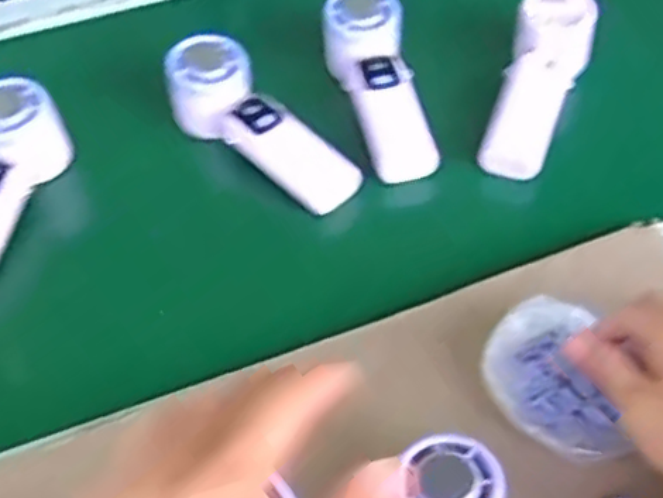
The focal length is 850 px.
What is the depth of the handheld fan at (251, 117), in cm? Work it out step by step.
Edge pixels: (172, 47), (332, 213)
True size ≈ 17.0 cm
Size in the image = √((332 - 172)² + (213 - 47)²) = 231 px
Depth = focal length × true size / size in the image = 850 × 17.0 / 231 = 62.6 cm
